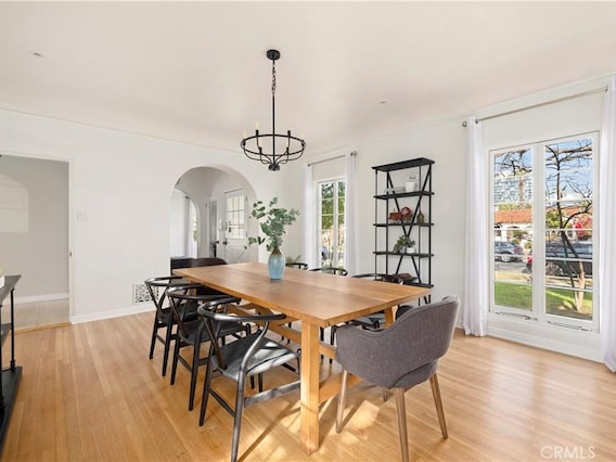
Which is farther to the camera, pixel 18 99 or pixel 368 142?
pixel 368 142

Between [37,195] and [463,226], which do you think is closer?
[463,226]

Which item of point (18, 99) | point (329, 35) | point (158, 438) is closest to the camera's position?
point (158, 438)

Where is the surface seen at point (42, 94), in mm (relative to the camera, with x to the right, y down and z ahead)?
(-2813, -1446, 3442)

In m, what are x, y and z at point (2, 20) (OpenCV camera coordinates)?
(-2.08, -1.44, 2.21)

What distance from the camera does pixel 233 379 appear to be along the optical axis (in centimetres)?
175

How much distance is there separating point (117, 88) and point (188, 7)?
1.65 meters

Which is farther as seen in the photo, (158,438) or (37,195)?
(37,195)

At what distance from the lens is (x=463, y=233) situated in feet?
12.6

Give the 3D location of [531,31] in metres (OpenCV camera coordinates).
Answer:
(1.61, -1.43, 2.25)

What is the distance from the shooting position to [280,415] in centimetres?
212

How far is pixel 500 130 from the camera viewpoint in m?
3.57

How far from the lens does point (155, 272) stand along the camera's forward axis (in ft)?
16.5

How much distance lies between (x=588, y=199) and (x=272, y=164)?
3.07 metres

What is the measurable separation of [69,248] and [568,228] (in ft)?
19.5

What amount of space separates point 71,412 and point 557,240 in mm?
4432

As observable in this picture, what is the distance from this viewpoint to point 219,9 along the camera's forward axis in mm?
2073

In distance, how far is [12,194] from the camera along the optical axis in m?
5.27

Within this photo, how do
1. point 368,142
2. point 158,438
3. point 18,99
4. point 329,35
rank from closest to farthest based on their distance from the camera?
point 158,438 < point 329,35 < point 18,99 < point 368,142

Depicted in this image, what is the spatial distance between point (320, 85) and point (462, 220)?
2.32m

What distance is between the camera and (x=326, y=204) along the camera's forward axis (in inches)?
231

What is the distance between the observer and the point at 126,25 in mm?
2254

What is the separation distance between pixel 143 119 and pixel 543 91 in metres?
4.64
